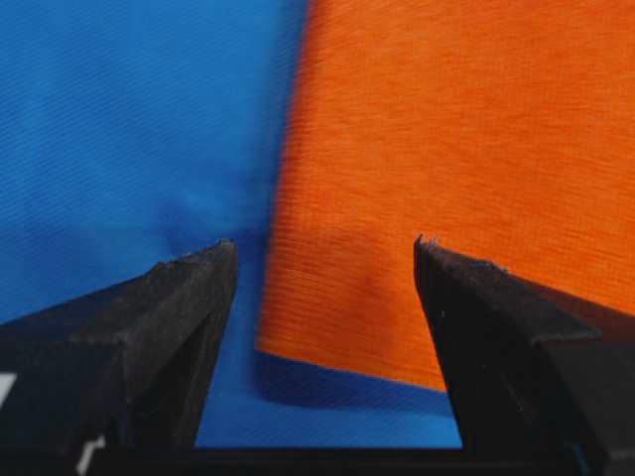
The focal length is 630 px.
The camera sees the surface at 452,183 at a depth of 0.193 m.
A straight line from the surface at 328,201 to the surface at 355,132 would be 0.023 m long.
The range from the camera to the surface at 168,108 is 0.191 m.
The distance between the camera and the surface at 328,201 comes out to 0.186 m.
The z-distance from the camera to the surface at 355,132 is 0.191 m.
